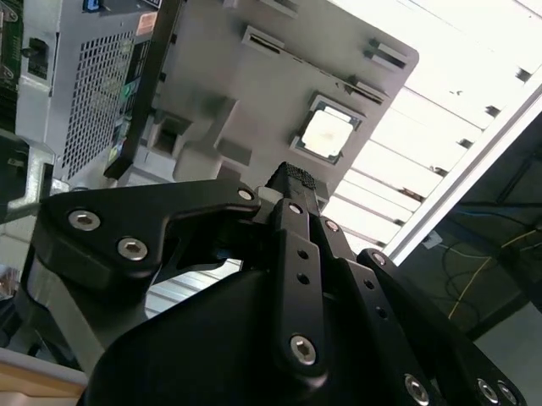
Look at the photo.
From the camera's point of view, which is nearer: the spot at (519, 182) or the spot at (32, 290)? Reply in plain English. The nearer one is the spot at (32, 290).
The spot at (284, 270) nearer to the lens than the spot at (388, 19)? Yes
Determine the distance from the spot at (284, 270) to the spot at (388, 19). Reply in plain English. Close to 30.6 centimeters.
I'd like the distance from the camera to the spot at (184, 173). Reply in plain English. That's 23.3 centimeters.
